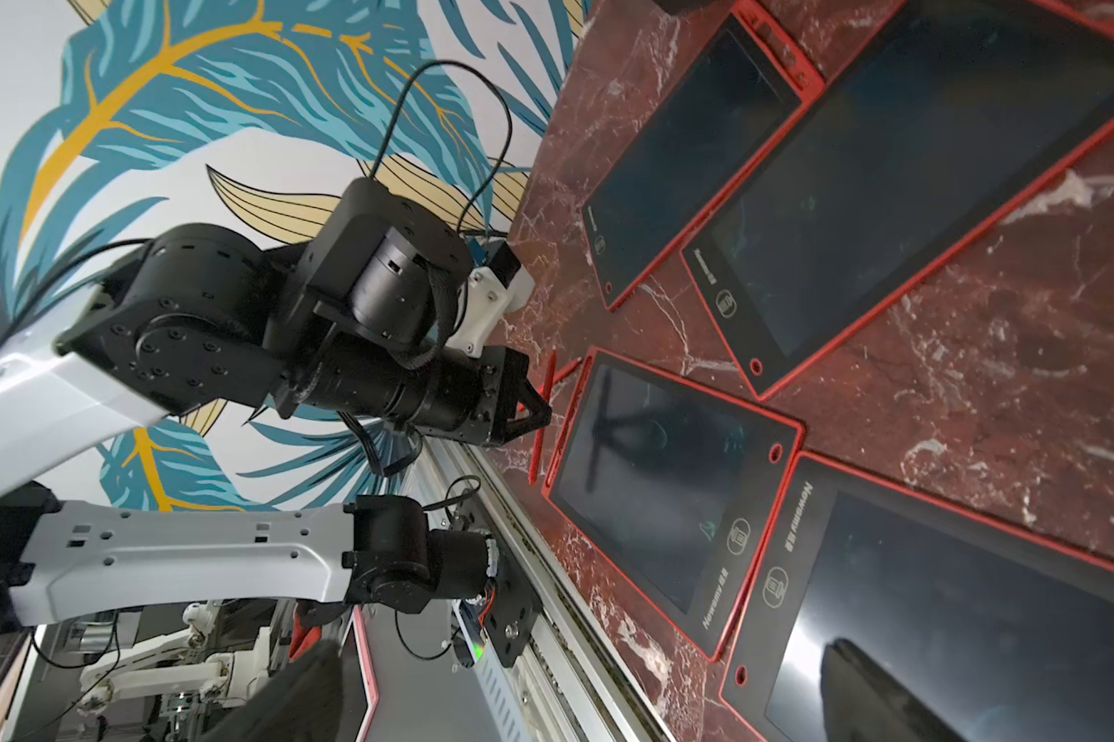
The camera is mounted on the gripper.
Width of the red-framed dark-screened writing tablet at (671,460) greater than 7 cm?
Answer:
Yes.
